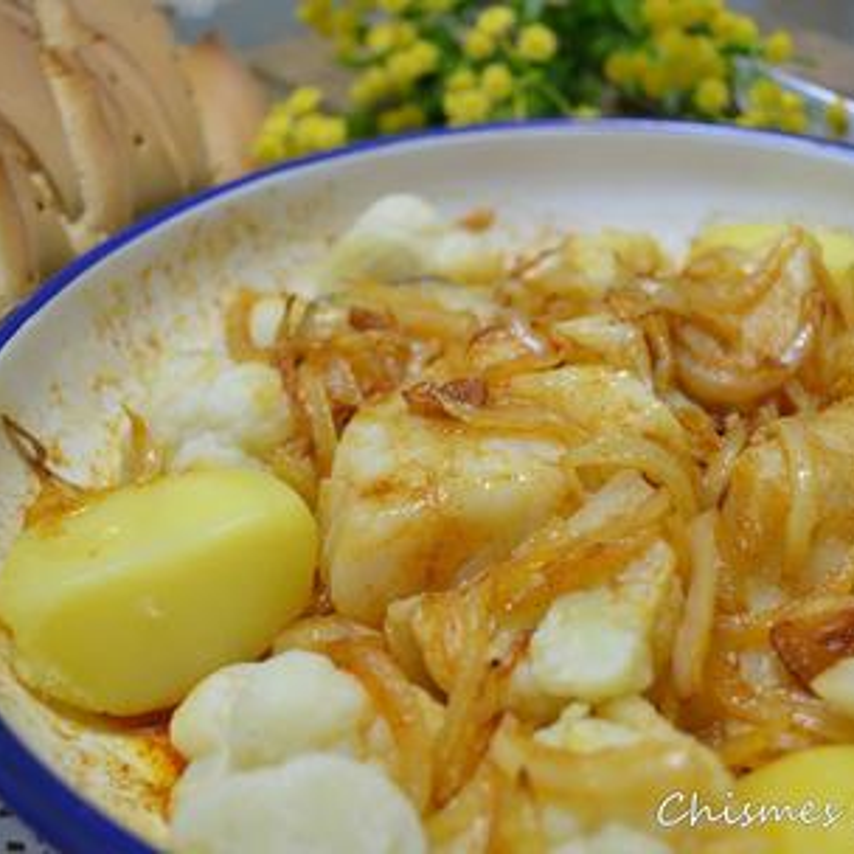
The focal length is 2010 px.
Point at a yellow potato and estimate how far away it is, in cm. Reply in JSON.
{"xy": [155, 588], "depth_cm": 39.7}
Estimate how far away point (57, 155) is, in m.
0.561
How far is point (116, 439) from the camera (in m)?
0.477
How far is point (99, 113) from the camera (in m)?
0.574
